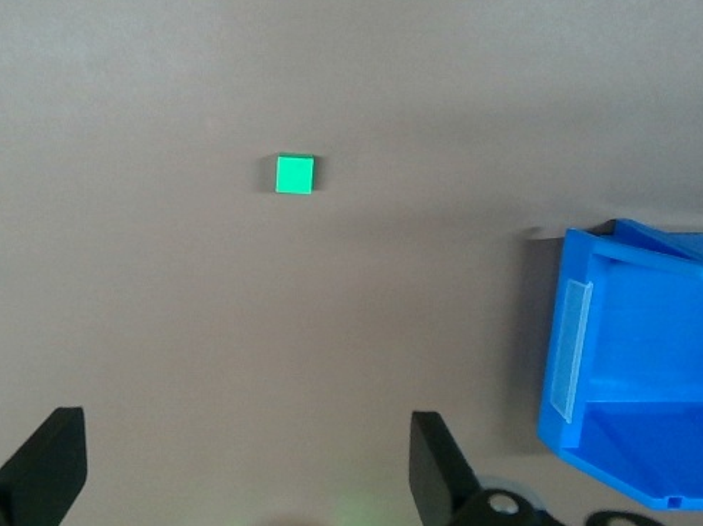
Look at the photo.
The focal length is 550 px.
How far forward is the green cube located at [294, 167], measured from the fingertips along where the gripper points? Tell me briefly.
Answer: Approximately 39.0 cm.
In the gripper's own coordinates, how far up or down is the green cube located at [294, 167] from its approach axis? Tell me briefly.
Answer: 9.7 cm up in the wrist view.
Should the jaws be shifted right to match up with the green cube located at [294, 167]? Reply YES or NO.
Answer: YES.
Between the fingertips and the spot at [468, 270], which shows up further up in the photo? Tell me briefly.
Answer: The spot at [468, 270] is further up in the photo.
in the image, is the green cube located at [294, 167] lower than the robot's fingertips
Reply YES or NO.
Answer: NO.
